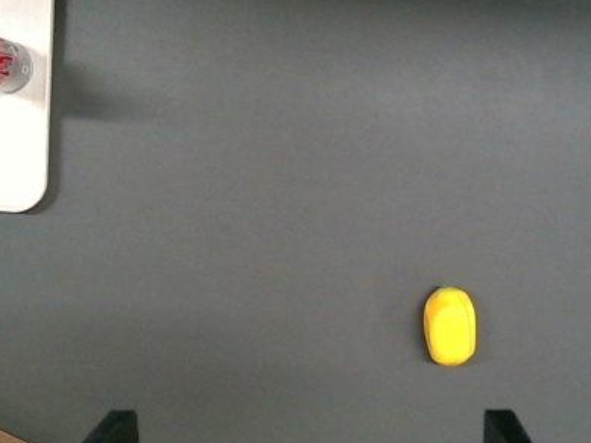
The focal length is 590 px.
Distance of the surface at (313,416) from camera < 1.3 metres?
Yes
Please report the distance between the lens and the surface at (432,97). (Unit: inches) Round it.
It's roughly 23 inches from the lens.
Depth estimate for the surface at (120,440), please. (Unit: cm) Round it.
Depth: 13 centimetres.
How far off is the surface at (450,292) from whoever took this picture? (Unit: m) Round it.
Estimated at 0.58 metres.
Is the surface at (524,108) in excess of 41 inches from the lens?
No
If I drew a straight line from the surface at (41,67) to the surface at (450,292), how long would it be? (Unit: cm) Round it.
Just about 47 centimetres.
